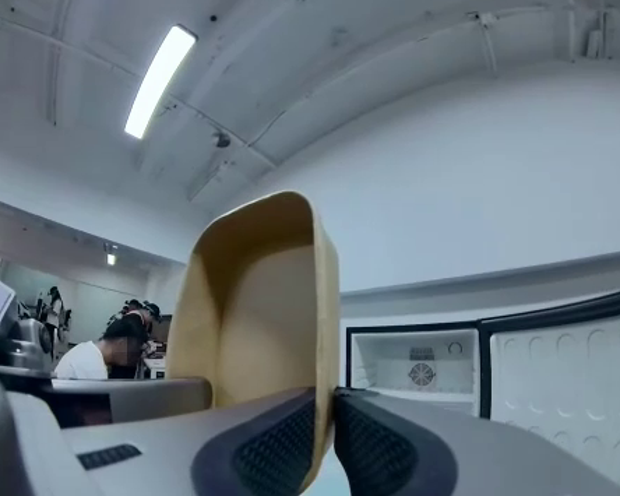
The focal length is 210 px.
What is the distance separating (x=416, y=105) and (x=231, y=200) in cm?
260.1

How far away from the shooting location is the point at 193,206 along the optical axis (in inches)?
129.66

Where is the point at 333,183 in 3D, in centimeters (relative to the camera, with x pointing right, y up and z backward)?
(18.3, 52.7, -171.2)

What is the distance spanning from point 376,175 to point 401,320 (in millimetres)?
1003

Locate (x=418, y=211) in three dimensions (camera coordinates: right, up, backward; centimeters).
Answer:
(62.3, 22.6, -114.4)

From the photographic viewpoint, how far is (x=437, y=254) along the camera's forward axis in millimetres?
983

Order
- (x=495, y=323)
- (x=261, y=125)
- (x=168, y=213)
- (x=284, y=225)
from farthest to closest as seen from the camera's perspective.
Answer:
(x=168, y=213)
(x=261, y=125)
(x=495, y=323)
(x=284, y=225)

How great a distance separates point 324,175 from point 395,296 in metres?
1.201

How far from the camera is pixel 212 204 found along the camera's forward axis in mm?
3277

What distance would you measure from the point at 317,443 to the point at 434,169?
4.764 feet

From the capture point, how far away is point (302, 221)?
0.148 meters

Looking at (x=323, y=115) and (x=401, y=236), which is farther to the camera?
(x=323, y=115)

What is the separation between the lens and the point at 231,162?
243.3 centimetres

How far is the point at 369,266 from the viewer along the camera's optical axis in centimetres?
122.7

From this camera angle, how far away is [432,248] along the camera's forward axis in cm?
101.6

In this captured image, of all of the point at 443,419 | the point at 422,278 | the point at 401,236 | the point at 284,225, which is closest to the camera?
the point at 443,419

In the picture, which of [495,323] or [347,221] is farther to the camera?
[347,221]

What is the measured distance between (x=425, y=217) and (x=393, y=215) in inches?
7.90

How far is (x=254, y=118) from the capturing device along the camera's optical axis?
2004 mm

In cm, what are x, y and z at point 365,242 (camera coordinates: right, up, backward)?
(34.6, 4.0, -130.6)

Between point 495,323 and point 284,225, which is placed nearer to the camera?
point 284,225

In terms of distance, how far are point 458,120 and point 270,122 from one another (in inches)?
62.54

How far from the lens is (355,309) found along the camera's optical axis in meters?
1.267
